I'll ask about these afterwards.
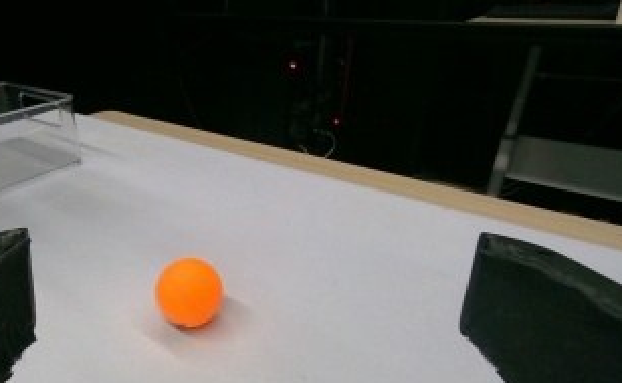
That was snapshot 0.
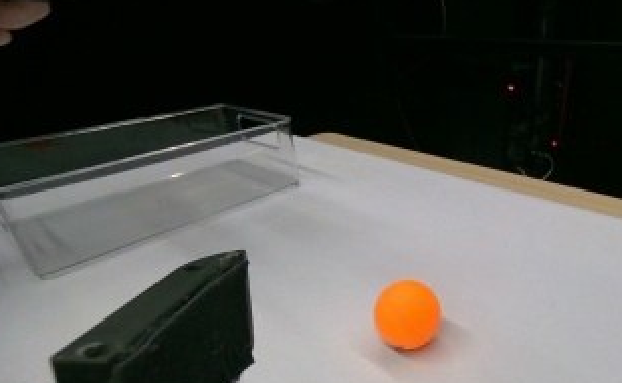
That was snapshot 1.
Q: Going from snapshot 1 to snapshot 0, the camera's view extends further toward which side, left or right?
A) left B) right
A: B)
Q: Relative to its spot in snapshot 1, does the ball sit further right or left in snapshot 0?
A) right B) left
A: B)
